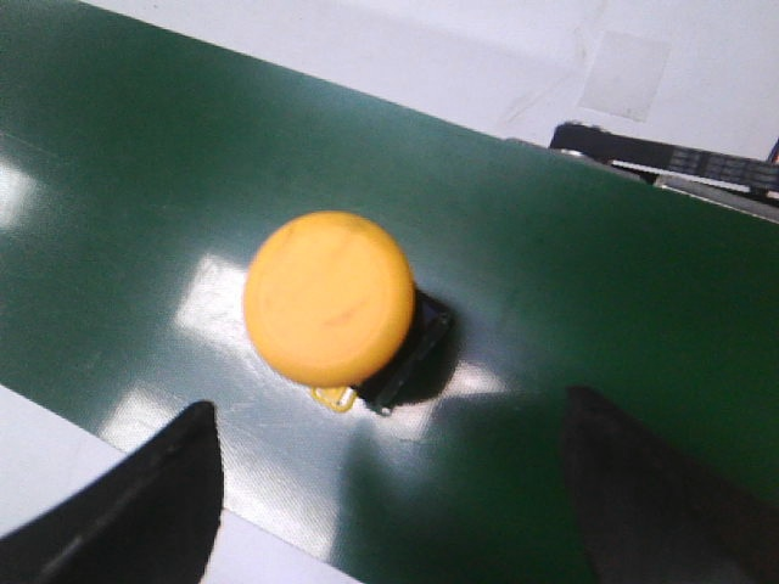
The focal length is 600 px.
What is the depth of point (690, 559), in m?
0.071
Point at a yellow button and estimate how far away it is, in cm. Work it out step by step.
Location: (329, 295)
Edge pixels: (329, 212), (329, 387)
Apparent span = 387 - 212 = 175 px
True span ≈ 3.9 cm
Depth = focal length · true span / apparent span = 600 · 3.9 / 175 = 13.4 cm
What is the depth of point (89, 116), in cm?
23.4
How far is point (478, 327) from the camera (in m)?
0.192
